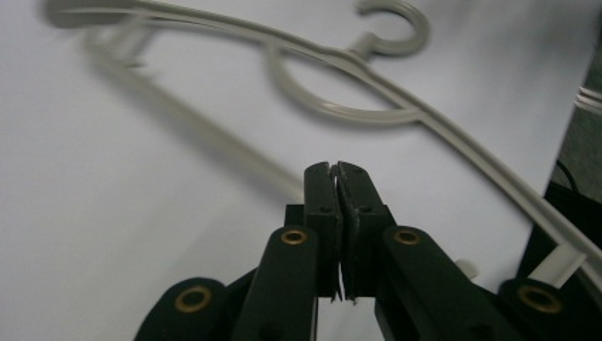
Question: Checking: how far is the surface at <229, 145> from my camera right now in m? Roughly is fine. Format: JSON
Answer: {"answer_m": 0.19}

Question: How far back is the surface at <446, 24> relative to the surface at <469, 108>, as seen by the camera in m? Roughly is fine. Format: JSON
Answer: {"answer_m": 0.04}

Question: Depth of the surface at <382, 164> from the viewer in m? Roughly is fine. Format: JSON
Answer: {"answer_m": 0.18}

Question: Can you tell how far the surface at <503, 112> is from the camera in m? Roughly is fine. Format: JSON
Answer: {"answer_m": 0.20}

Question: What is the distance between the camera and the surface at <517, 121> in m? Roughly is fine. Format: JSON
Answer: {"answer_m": 0.19}

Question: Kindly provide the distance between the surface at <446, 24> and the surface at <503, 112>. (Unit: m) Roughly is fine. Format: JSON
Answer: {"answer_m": 0.09}

